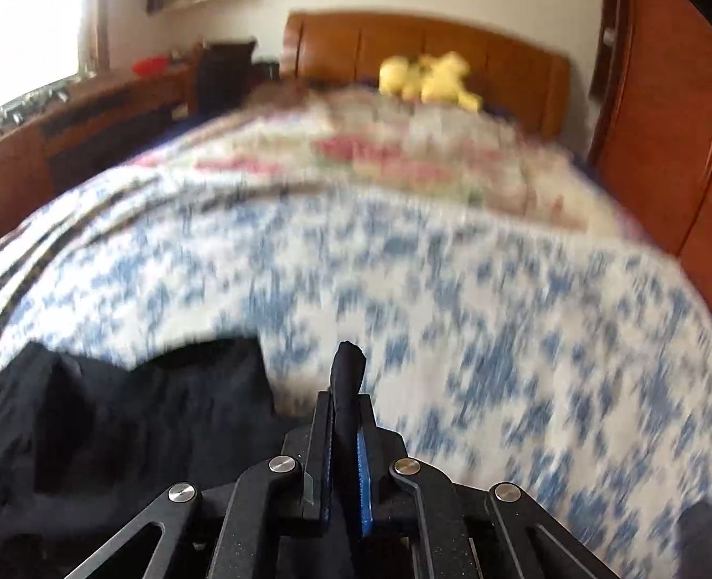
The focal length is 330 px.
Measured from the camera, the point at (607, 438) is 212 millimeters away.
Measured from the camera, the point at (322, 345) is 288 millimeters away.
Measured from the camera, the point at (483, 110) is 1147 millimeters away.
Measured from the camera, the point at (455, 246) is 428 millimeters away.
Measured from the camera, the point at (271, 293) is 336 millimeters away.
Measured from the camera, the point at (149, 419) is 190 millimeters away.
